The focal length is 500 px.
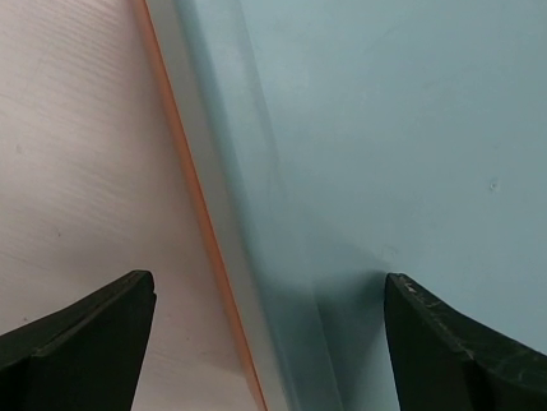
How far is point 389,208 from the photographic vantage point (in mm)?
142

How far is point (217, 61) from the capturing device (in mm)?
123

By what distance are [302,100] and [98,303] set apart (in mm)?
71

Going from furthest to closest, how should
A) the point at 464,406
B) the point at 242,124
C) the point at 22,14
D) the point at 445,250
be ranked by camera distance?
the point at 22,14 > the point at 445,250 > the point at 242,124 > the point at 464,406

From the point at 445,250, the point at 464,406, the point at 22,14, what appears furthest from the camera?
the point at 22,14

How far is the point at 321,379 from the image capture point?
0.14 m

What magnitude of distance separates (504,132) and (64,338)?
0.13 metres

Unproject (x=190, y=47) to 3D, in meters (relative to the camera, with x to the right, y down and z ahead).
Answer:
(-0.020, -0.038, 0.123)

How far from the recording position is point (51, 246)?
10.14 inches

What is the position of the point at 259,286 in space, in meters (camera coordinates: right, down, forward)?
(-0.004, 0.022, 0.135)

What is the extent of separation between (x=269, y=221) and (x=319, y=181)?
0.056ft

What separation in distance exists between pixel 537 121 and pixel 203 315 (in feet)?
0.66

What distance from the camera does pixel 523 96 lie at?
148mm

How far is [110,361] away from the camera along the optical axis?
115 millimetres

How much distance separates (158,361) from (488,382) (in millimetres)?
240

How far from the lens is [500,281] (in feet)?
0.51

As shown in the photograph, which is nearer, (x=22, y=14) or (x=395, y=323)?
(x=395, y=323)

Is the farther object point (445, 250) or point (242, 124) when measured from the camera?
point (445, 250)

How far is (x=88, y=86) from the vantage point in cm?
25.2

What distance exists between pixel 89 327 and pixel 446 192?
0.10 meters

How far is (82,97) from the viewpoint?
0.25 metres

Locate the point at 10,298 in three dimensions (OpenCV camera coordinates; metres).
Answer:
(-0.135, 0.047, 0.256)

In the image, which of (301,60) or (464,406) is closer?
(464,406)
